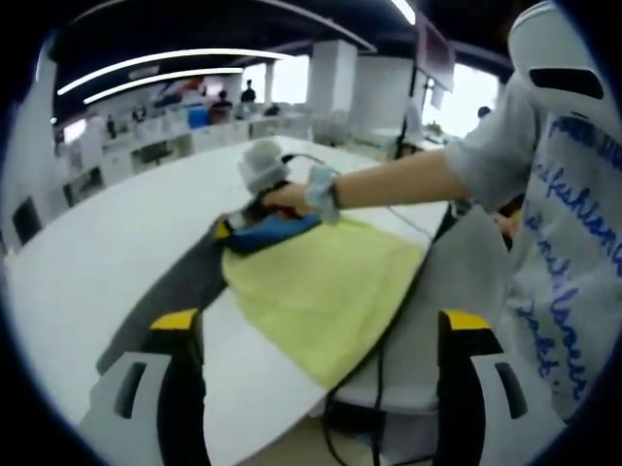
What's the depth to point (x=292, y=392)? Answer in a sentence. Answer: The distance between the lens and point (x=292, y=392) is 19.3 centimetres.
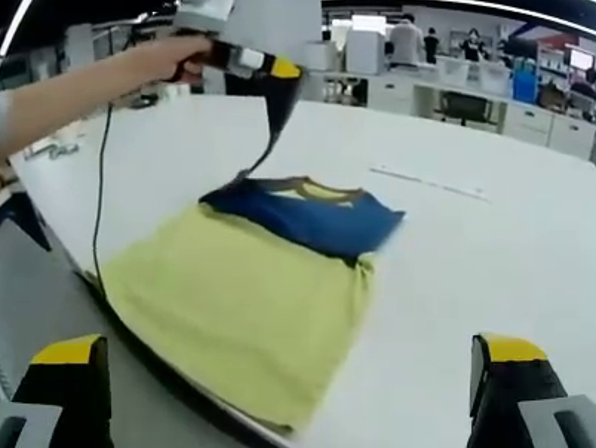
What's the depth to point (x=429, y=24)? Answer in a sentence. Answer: The distance between the lens and point (x=429, y=24) is 539.5 centimetres.
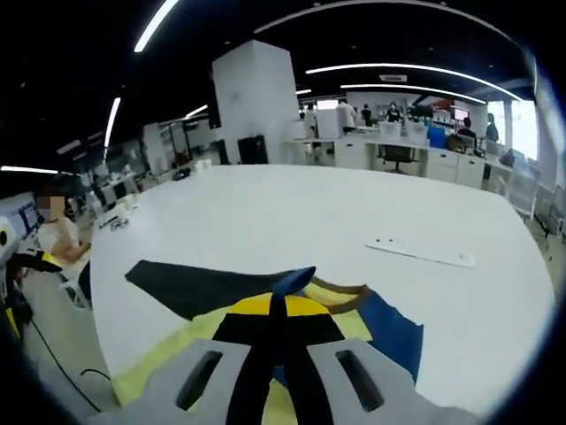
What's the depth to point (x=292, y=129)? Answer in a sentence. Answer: The distance between the lens and point (x=292, y=129) is 248.3 centimetres.
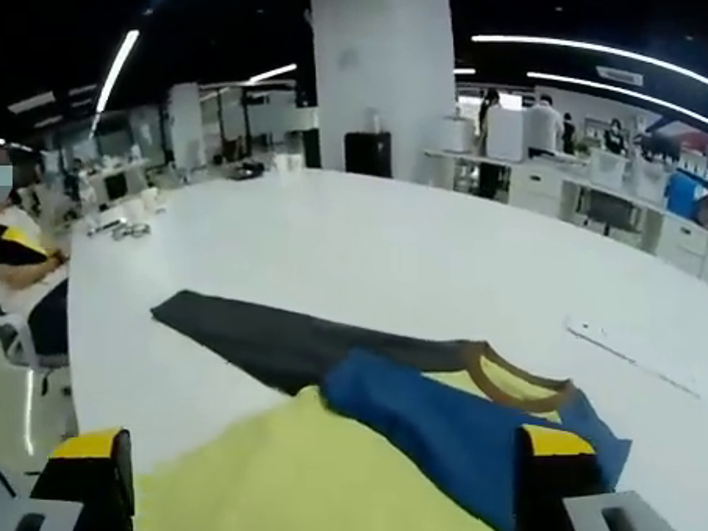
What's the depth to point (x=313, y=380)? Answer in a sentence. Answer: The distance between the lens and point (x=313, y=380) is 33.7 centimetres.
